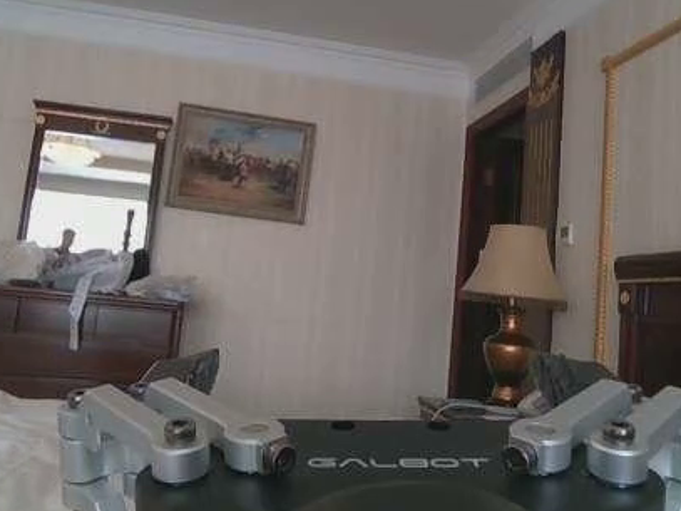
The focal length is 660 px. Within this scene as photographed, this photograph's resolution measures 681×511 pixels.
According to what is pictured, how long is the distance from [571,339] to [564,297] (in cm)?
18.2

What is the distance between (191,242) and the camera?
3752 millimetres

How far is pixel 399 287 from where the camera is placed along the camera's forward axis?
13.012ft

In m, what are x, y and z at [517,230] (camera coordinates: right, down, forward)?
(0.717, -0.103, 2.649)

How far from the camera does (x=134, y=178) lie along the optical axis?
3671mm

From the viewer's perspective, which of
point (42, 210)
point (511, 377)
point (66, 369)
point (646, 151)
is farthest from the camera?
point (42, 210)

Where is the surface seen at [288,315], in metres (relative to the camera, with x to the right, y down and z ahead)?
(-0.300, 0.345, 3.833)

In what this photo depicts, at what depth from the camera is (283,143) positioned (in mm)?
3869

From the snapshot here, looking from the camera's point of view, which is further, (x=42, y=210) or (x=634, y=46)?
(x=42, y=210)

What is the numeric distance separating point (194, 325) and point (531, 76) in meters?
2.250

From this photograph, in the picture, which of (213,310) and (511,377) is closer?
(511,377)

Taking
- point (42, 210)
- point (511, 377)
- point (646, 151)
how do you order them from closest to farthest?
point (646, 151) < point (511, 377) < point (42, 210)

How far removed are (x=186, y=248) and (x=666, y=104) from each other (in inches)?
101.09

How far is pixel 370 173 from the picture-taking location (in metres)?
3.972

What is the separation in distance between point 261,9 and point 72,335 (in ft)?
6.441

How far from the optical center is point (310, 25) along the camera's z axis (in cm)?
370.5

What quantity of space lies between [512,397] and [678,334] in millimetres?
814

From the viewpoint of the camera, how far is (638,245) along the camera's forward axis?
2287mm

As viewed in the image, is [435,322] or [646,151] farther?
[435,322]

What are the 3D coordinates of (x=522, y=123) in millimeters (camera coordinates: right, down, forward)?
(996, -724, 3535)

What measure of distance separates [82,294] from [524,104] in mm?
2375

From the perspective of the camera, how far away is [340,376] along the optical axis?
387.1cm

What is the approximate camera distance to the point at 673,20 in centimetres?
216.2
